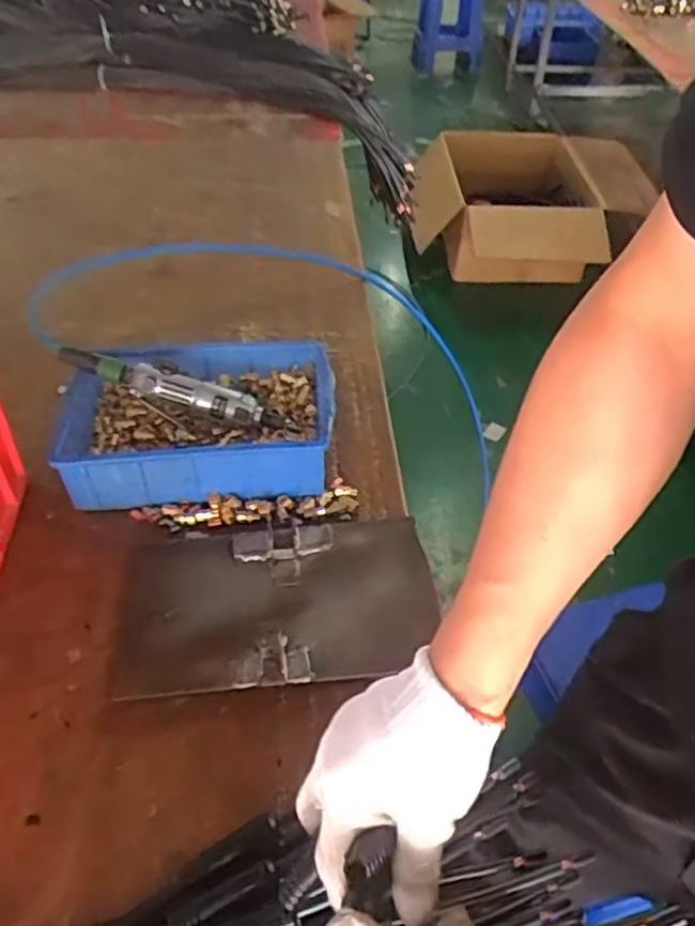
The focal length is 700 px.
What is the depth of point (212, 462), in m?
0.76
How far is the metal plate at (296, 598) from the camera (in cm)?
67.8
